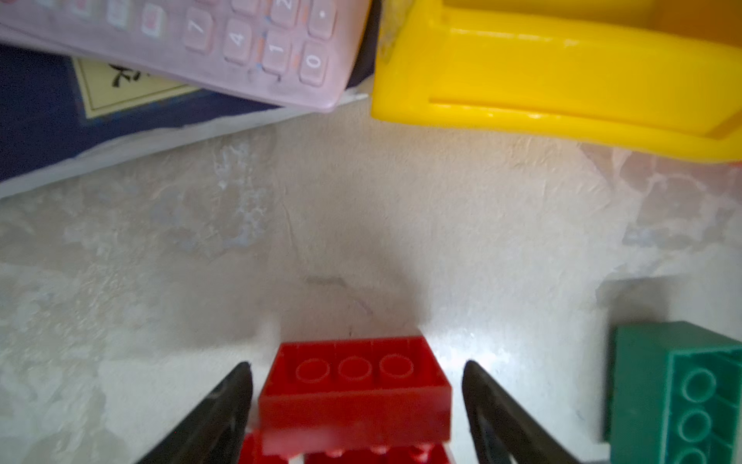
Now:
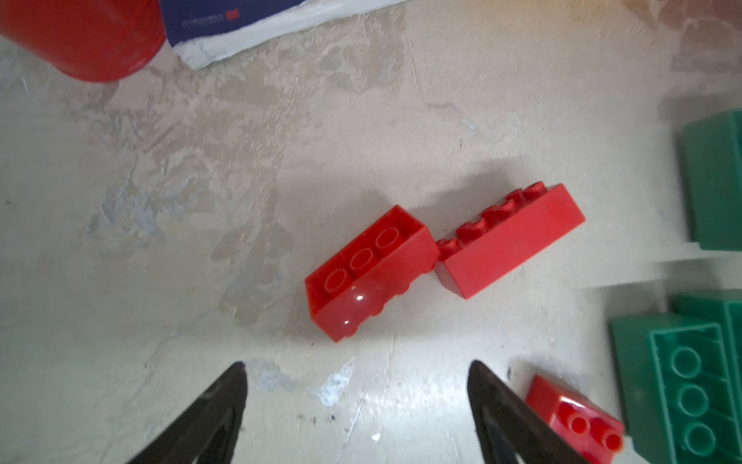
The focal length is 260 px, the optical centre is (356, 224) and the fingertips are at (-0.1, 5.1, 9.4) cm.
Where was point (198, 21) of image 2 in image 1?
out of view
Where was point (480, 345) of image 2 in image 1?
out of view
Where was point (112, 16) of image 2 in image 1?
out of view
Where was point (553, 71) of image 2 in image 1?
[477, 239]
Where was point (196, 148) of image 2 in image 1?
out of view
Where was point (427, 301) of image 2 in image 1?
out of view
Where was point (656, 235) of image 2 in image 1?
[568, 436]
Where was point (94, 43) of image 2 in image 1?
out of view
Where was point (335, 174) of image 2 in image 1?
[182, 368]
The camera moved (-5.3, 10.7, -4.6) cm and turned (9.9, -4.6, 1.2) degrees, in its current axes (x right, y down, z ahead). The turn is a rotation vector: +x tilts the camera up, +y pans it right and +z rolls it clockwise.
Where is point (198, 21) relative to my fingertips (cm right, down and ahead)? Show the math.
In image 1: out of view, so can't triangulate
Depth: about 14.2 cm
Right of the camera: about -8.6 cm
Down from the camera: about -10.4 cm
From the fingertips = (right, down, depth) - fingertips = (-8.6, -10.4, 14.2) - (-0.1, 5.1, 9.4) = (-8.5, -15.5, 4.8) cm
Between the fingers? no
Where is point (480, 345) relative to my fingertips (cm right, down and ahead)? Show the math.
In image 1: out of view, so can't triangulate
Depth: about 14.4 cm
Right of the camera: about 6.9 cm
Down from the camera: about 6.3 cm
From the fingertips = (right, down, depth) - fingertips = (6.9, 6.3, 14.4) - (-0.1, 5.1, 9.4) = (7.0, 1.2, 5.0) cm
Between the fingers? no
